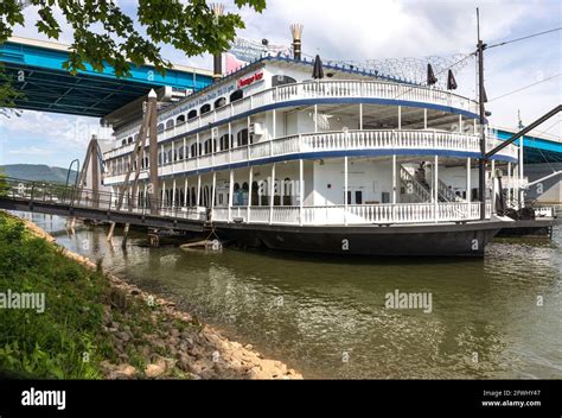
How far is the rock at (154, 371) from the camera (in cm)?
555.9
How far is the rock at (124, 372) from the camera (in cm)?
520.3
